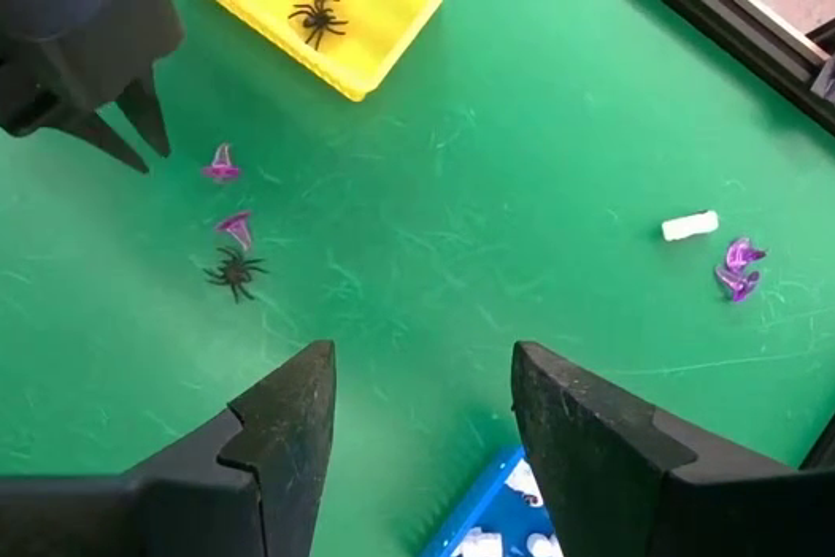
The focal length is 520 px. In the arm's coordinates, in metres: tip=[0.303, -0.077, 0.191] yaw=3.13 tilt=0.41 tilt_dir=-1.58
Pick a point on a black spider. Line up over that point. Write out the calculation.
Black spider: at (234, 275)
Where the gripper would land: (406, 332)
Gap right in the picture ≈ -0.100 m
Gap up in the picture ≈ 0.033 m
Picture right, in the arm's axes = (cos(yaw), sin(yaw)) = (cos(3.13), sin(3.13)) = (-1.000, 0.012)
Picture up, in the arm's axes = (-sin(yaw), cos(yaw)) = (-0.012, -1.000)
Move = gap right × picture right + gap up × picture up = -0.100 × (-1.000, 0.012) + 0.033 × (-0.012, -1.000) = (0.100, -0.034) m
New position = tip + move = (0.303, -0.077) + (0.100, -0.034) = (0.403, -0.111) m
Length of the move = √(0.100² + (-0.034)²) = 0.106 m
Lined up before the move (within 0.02 m)? 0.106 ≥ 0.02, so no
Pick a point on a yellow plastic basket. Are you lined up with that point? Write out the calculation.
Yellow plastic basket: at (356, 56)
Where the gripper would land: (406, 332)
Gap right in the picture ≈ -0.030 m
Gap up in the picture ≈ 0.164 m
Picture right, in the arm's axes = (cos(yaw), sin(yaw)) = (cos(3.13), sin(3.13)) = (-1.000, 0.012)
Picture up, in the arm's axes = (-sin(yaw), cos(yaw)) = (-0.012, -1.000)
Move = gap right × picture right + gap up × picture up = -0.030 × (-1.000, 0.012) + 0.164 × (-0.012, -1.000) = (0.028, -0.164) m
New position = tip + move = (0.303, -0.077) + (0.028, -0.164) = (0.331, -0.241) m
Length of the move = √(0.028² + (-0.164)²) = 0.166 m
Lined up (within 0.02 m)? 0.166 ≥ 0.02, so no
